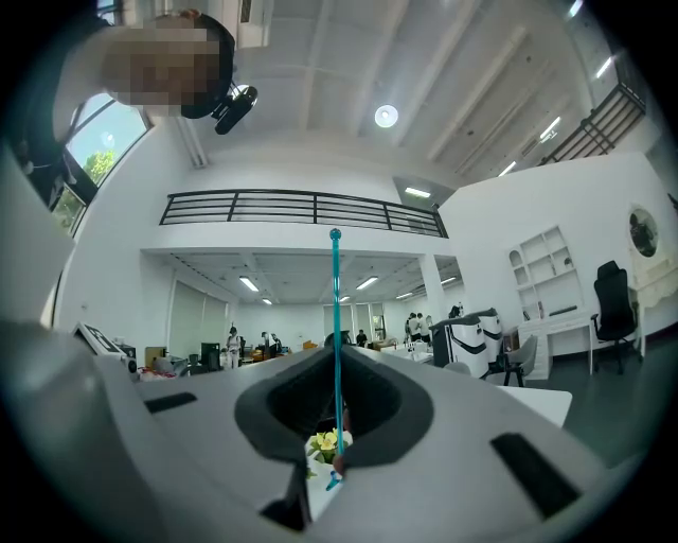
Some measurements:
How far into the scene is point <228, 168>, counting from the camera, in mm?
2738 mm.
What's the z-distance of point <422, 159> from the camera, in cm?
423.7 cm.
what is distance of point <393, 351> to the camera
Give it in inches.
163.8 in.
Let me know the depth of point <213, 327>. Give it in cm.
448.6 cm.
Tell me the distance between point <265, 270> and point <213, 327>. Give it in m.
3.377 m.
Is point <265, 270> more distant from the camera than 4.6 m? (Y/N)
N.
